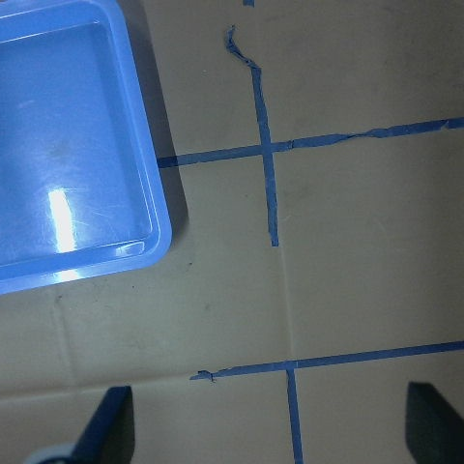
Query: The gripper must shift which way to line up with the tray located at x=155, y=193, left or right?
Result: Left.
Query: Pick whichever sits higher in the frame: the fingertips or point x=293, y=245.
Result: Point x=293, y=245.
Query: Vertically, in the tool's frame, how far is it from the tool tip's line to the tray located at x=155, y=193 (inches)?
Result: 2.5 inches up.
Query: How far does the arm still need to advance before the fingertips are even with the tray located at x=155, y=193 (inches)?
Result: Approx. 11.1 inches.
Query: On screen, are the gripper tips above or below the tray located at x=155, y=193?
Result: Below.
